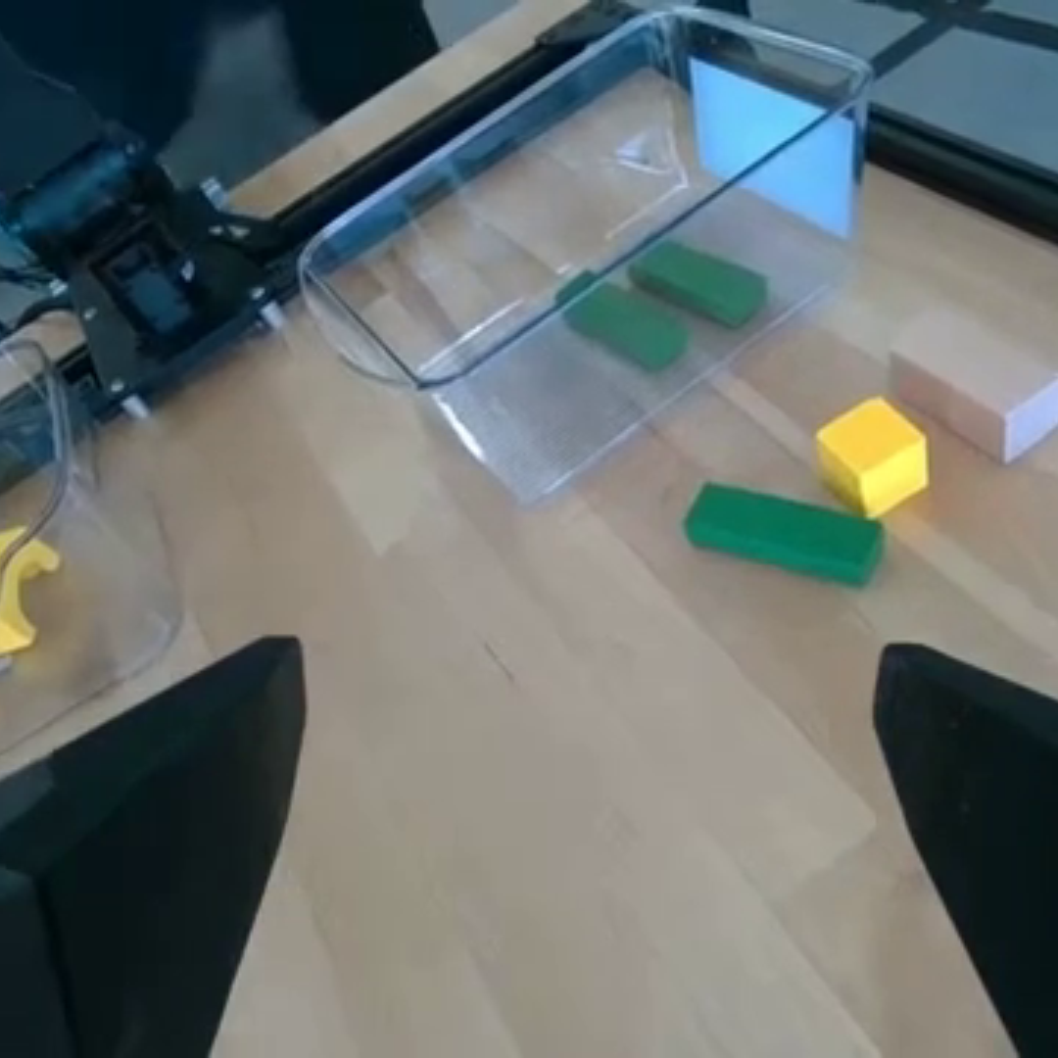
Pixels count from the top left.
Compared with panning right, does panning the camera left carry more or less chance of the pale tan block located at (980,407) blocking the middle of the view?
less
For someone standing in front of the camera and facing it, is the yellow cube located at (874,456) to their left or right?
left
